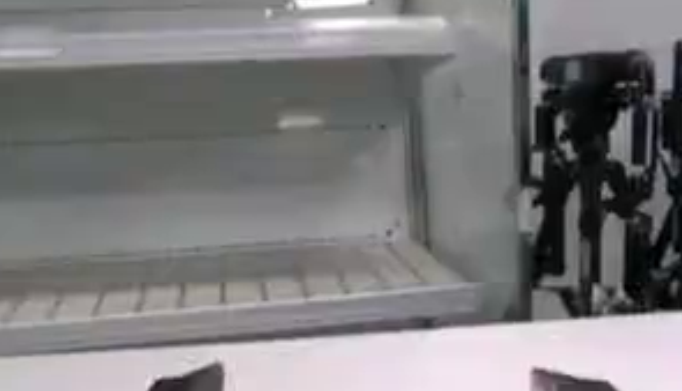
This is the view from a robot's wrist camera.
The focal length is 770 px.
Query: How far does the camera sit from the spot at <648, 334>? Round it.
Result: 0.7 m
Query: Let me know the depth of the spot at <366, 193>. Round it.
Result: 1.4 m
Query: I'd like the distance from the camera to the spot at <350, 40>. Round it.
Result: 1.0 m
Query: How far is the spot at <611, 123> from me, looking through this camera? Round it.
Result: 1.2 m
